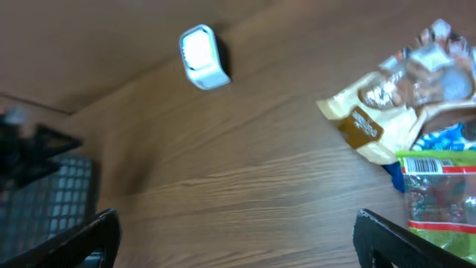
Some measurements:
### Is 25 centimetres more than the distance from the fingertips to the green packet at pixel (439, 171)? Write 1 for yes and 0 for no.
0

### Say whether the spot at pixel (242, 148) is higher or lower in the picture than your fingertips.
higher

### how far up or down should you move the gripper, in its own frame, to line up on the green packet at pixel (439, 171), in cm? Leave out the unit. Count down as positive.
+10.0

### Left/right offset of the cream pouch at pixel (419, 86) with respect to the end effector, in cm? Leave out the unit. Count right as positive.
+26.8

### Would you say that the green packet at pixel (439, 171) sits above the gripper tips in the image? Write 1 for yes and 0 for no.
1

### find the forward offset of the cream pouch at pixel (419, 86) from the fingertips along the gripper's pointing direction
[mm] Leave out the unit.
278

